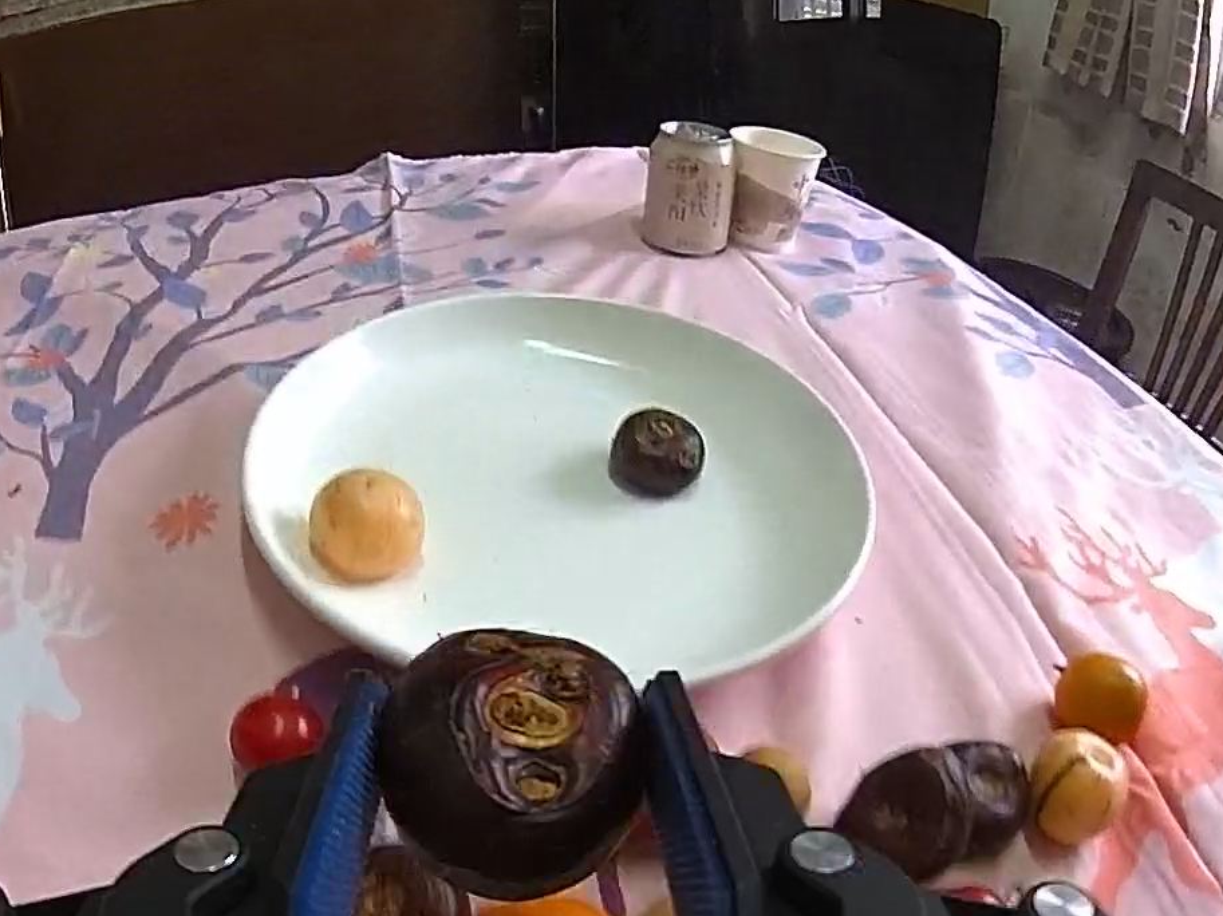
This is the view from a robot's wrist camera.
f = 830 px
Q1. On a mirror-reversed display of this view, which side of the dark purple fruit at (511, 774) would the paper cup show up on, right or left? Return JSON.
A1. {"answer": "left"}

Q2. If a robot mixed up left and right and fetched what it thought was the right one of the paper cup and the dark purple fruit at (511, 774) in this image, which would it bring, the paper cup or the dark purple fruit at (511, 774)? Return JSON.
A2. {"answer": "the dark purple fruit"}

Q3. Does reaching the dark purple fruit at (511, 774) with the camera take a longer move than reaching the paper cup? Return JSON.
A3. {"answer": "no"}

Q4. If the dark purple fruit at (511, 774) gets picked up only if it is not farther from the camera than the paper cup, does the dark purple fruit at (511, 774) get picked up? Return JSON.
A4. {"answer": "yes"}

